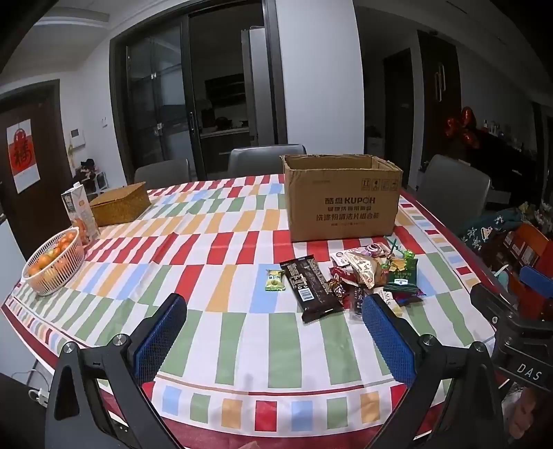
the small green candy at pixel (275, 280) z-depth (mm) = 332
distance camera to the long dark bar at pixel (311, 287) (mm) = 308
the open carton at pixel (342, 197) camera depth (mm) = 375
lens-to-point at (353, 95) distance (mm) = 1230
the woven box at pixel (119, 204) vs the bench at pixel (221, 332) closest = bench
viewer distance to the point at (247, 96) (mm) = 1504
